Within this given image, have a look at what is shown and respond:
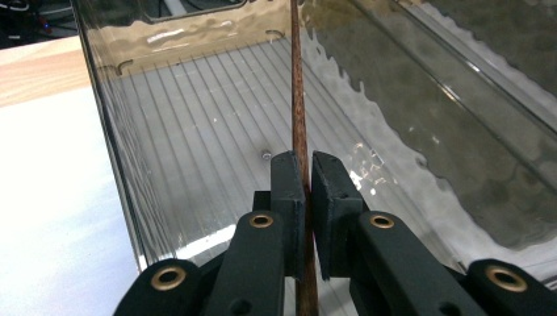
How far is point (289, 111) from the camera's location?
22.0 cm

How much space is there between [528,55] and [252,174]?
11.00 inches

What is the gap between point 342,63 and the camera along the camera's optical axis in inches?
8.28

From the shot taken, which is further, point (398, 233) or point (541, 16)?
point (541, 16)

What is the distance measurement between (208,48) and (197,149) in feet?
0.35

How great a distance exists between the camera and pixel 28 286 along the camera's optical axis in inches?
5.66

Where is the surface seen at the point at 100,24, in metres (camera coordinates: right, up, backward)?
(-0.128, 0.096, -0.204)

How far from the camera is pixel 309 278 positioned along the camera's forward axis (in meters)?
0.08

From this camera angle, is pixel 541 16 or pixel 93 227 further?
pixel 541 16

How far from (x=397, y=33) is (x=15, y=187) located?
0.848ft

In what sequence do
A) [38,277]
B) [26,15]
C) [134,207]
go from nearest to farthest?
[134,207]
[38,277]
[26,15]

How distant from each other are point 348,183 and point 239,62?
193 millimetres

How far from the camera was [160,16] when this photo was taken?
220 mm

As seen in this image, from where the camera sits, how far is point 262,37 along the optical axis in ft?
0.86

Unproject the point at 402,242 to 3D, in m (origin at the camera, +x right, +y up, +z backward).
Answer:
(0.027, -0.019, -0.062)

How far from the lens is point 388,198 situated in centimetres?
19.0

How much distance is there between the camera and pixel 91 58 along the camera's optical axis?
0.13 metres
